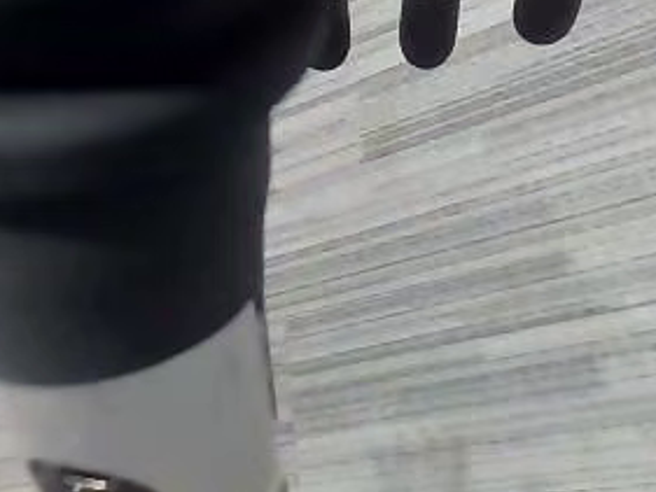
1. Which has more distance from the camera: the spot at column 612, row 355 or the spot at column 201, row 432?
spot at column 612, row 355
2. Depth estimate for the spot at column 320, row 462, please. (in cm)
72
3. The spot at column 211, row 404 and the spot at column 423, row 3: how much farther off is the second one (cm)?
9
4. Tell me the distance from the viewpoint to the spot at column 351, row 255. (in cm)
77
